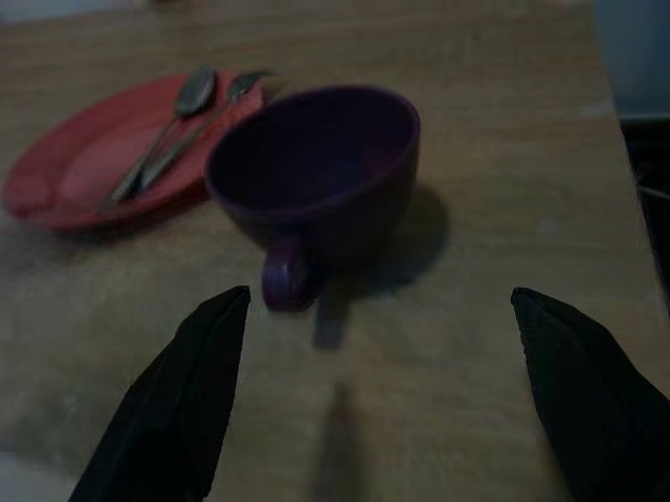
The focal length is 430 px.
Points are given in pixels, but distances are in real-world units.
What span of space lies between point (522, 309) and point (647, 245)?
4.87 inches

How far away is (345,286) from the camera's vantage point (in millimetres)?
204

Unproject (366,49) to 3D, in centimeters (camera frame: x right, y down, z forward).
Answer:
(3.1, -19.6, 42.3)

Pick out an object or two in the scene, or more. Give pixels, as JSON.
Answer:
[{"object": "cup", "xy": [315, 173]}]

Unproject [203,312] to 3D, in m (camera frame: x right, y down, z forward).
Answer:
(-0.027, 0.014, 0.088)

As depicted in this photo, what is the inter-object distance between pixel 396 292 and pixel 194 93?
289mm

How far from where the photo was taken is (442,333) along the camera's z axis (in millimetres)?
173

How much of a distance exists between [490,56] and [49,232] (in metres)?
0.363

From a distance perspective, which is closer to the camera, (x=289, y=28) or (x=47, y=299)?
(x=47, y=299)

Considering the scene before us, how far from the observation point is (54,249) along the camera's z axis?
11.22 inches

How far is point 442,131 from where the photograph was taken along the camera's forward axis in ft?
0.931

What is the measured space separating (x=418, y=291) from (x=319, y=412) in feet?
0.222

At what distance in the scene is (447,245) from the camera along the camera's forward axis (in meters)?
0.207

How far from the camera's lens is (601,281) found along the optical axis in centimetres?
17.4

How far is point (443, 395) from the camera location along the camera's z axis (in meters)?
0.155

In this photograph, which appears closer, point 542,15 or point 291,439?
point 291,439

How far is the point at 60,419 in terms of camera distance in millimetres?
191

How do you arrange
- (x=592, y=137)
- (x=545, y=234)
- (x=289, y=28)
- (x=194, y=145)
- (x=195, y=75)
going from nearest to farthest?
1. (x=545, y=234)
2. (x=592, y=137)
3. (x=194, y=145)
4. (x=195, y=75)
5. (x=289, y=28)
